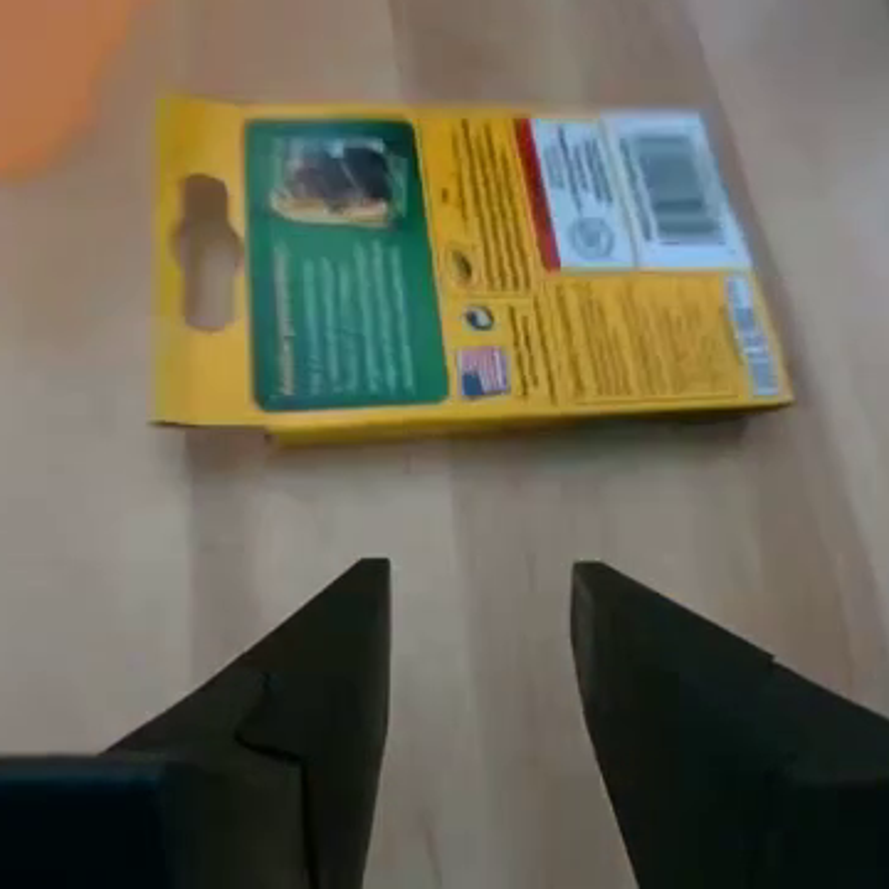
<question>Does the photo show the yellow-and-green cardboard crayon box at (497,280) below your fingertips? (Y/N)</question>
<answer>N</answer>
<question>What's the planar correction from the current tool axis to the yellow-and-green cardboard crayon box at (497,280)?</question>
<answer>Right 6 mm, up 35 mm</answer>
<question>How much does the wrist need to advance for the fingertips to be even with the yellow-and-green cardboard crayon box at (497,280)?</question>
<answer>Around 54 mm</answer>
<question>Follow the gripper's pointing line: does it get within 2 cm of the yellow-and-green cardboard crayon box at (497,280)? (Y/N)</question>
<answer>N</answer>
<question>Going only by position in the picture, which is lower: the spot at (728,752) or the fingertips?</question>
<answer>The spot at (728,752)</answer>
